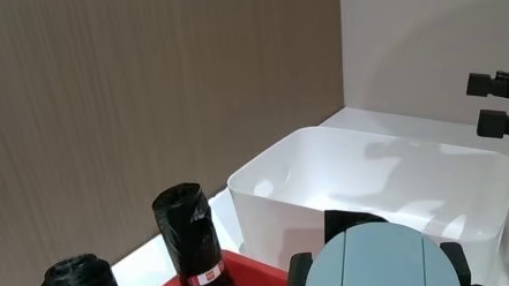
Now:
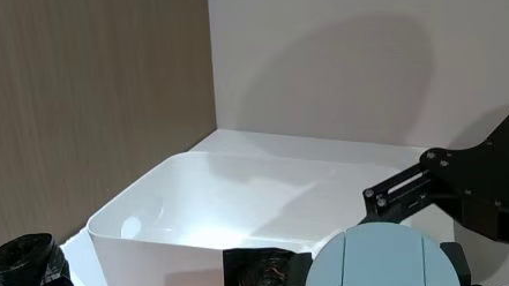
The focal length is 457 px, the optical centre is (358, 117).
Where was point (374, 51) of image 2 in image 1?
[498, 35]
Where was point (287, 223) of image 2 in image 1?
[397, 198]
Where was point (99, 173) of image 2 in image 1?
[242, 140]
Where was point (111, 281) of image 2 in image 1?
[244, 229]
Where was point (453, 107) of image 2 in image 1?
out of view
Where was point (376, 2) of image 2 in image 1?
out of view
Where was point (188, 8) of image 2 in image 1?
out of view
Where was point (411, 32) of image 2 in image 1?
out of view
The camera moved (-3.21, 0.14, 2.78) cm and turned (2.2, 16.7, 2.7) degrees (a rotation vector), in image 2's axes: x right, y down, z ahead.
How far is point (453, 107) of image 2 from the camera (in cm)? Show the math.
Same point in image 1: out of view, so can't triangulate
Depth by eye ~ 90.8 cm
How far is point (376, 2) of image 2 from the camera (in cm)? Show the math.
Same point in image 1: out of view, so can't triangulate
Depth by eye ~ 86.6 cm
